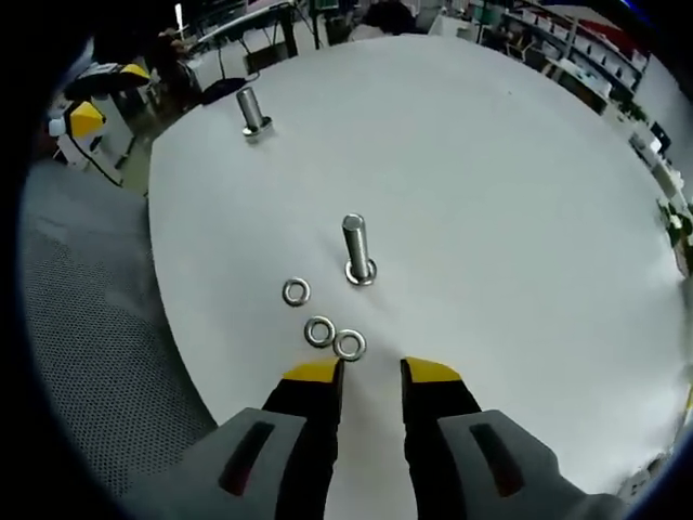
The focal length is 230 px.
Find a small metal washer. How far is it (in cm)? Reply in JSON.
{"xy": [350, 356], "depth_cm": 12.6}
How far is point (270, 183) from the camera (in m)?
0.189
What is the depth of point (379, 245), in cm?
15.7
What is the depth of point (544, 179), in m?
0.183
